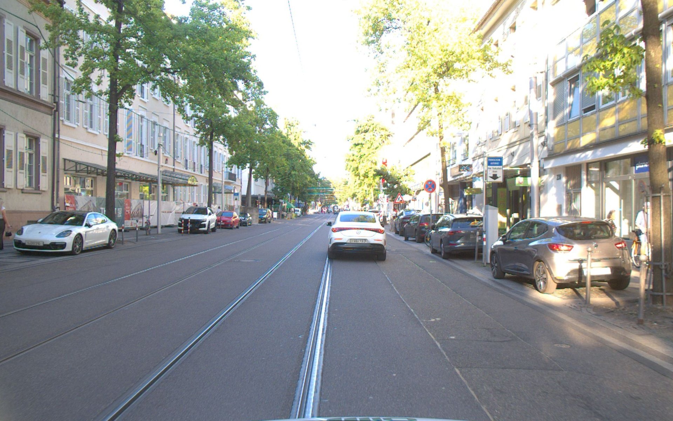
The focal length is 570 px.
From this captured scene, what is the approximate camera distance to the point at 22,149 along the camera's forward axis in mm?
25415

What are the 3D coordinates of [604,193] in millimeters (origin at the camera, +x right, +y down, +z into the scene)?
(9342, -462, 20150)

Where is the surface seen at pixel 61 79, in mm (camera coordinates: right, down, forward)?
(-14388, -6227, 29061)

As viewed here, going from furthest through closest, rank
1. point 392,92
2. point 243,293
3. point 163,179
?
point 163,179 > point 392,92 > point 243,293

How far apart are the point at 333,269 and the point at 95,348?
852 cm

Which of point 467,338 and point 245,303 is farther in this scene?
point 245,303

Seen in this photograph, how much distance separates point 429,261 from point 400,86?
8.77 metres

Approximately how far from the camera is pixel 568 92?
70.9 ft

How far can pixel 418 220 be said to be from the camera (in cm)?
2916

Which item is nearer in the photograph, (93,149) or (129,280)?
(129,280)

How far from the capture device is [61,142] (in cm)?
2902

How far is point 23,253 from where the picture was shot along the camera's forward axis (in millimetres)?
19135

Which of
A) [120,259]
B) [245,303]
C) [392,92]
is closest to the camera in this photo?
[245,303]

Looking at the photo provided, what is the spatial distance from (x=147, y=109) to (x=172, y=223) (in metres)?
8.93

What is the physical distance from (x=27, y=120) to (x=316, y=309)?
22719 millimetres

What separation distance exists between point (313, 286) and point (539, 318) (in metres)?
4.54

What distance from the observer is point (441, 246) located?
64.9 ft

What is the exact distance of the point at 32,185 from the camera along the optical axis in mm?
26887

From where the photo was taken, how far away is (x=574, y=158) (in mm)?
20421

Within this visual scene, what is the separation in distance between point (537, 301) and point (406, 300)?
2.43 meters

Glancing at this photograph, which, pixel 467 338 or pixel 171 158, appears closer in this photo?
pixel 467 338

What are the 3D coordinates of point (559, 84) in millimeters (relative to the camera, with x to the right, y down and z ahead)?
(8628, -4638, 22437)

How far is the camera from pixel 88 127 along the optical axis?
32463mm
